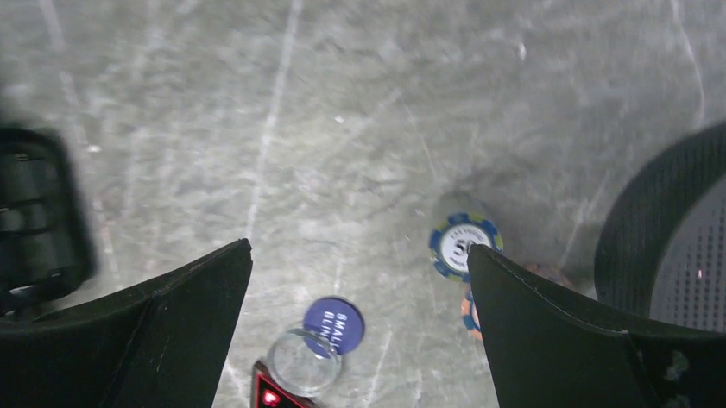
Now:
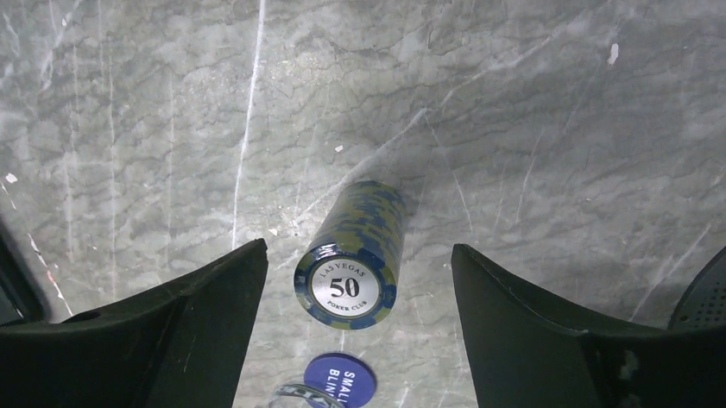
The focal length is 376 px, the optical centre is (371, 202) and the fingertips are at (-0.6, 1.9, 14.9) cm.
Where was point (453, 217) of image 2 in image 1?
[422, 171]
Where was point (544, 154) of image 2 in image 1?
[484, 121]
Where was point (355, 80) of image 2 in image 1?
[351, 70]
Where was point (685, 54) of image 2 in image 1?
[567, 49]
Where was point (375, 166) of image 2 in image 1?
[365, 131]
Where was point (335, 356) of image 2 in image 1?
[330, 299]
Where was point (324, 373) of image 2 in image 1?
[320, 316]
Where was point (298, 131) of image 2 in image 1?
[309, 106]
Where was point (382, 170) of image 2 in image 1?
[370, 134]
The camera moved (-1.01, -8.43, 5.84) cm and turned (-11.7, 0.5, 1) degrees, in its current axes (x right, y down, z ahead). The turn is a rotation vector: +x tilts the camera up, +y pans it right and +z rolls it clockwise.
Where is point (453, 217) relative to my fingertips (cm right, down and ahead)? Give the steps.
Match in image 1: (422, 171)
Lens distortion: small
Without the rotation = (422, 171) rotated by (11.7, -0.5, -1) degrees = (419, 90)
Disparity in y = 90 - 217 = -127 px
Pixels from centre = 90 - 202 = -112 px
Depth = (focal length · move down - pixels from centre · move ahead) / disparity = (376 · (-8.43) - (-112) · 5.84) / (-127) = (-3169.68 - (-654.08)) / (-127) = -2515.6 / (-127) = 19.8 cm
Right of the camera = (x - centre x) · depth / focal length = (453 - 371) · 19.8 / 376 = 4.3 cm
Down from the camera = (y - centre y) · depth / focal length = (217 - 202) · 19.8 / 376 = 0.8 cm
Offset = (right, down, depth) - fingertips = (4.3, 0.8, 19.8) - (-0.6, 1.9, 14.9) = (4.9, -1.1, 4.9) cm
Would the fingertips close on that exact spot? no
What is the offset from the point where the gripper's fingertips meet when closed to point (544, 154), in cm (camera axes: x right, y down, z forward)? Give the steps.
Match in image 1: (484, 121)
Lens distortion: small
Without the rotation = (484, 121) rotated by (11.7, -0.5, -1) degrees = (486, 34)
Disparity in y = 34 - 154 = -120 px
Pixels from centre = 34 - 202 = -168 px
Depth = (focal length · move down - pixels from centre · move ahead) / disparity = (376 · (-8.43) - (-168) · 5.84) / (-120) = (-3169.68 - (-981.12)) / (-120) = -2188.56 / (-120) = 18.2 cm
Right of the camera = (x - centre x) · depth / focal length = (544 - 371) · 18.2 / 376 = 8.4 cm
Down from the camera = (y - centre y) · depth / focal length = (154 - 202) · 18.2 / 376 = -2.3 cm
Offset = (right, down, depth) - fingertips = (8.4, -2.3, 18.2) - (-0.6, 1.9, 14.9) = (9.0, -4.2, 3.3) cm
Would the fingertips close on that exact spot? no
